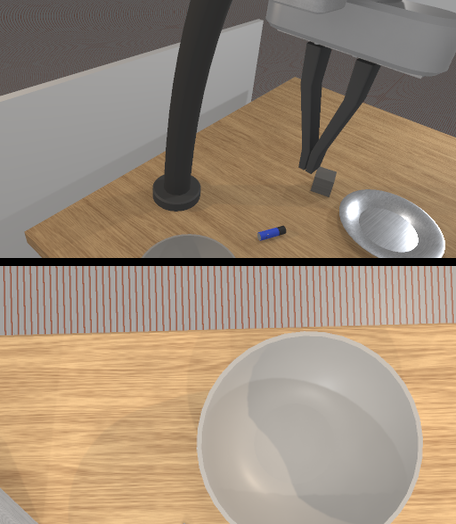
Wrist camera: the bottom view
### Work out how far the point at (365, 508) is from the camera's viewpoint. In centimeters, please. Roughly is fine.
40 centimeters

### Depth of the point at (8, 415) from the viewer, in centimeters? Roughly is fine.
41 centimeters

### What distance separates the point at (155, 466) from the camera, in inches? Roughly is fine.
17 inches

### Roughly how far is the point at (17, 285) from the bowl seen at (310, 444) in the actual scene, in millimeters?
786 millimeters

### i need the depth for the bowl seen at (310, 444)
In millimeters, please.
429 millimeters

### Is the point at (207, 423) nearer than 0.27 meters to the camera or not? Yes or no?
No

